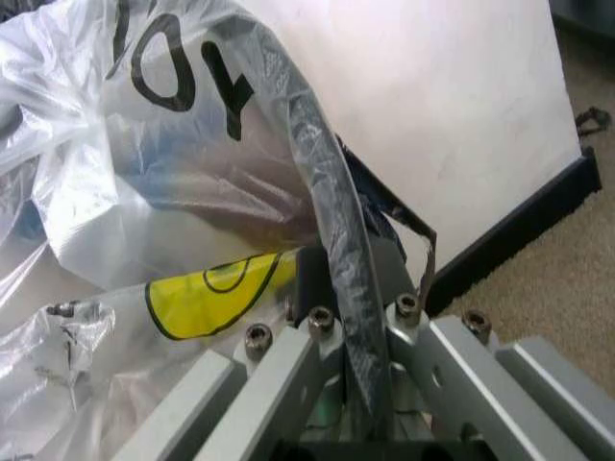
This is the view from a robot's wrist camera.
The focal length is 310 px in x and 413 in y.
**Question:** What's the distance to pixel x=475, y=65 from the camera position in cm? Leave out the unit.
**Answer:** 38.4

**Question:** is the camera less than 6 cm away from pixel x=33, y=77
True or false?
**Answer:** False.

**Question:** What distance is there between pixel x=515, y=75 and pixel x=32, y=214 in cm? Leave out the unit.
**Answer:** 48.5

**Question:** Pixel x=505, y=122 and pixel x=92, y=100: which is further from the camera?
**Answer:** pixel x=505, y=122

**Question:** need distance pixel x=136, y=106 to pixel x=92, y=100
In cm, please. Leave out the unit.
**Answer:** 1.8

